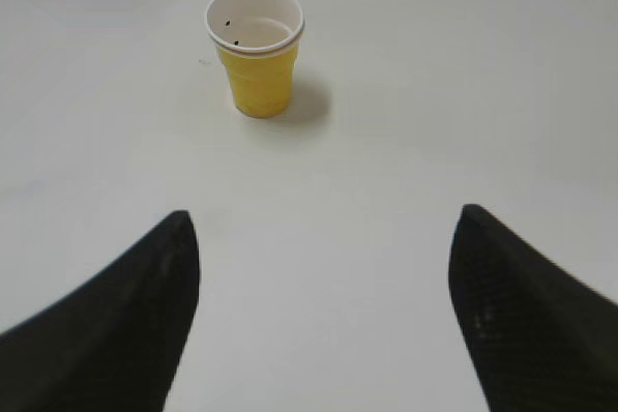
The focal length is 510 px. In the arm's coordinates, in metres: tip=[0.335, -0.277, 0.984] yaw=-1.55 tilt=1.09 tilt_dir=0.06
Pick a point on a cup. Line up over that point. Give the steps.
Cup: at (254, 23)
Where the gripper would land: below the image
Offset right in the image ≈ -0.062 m
Offset up in the image ≈ 0.260 m
Image right, in the arm's axes = (cos(yaw), sin(yaw)) = (cos(-1.55), sin(-1.55)) = (0.021, -1.000)
Image up, in the arm's axes = (-sin(yaw), cos(yaw)) = (1.000, 0.021)
Move = offset right × image right + offset up × image up = -0.062 × (0.021, -1.000) + 0.260 × (1.000, 0.021) = (0.259, 0.067) m
New position = tip + move = (0.335, -0.277) + (0.259, 0.067) = (0.594, -0.210) m
Length of the move = √(0.259² + 0.067²) = 0.268 m
Lined up already (within 0.02 m)? 0.268 ≥ 0.02, so no
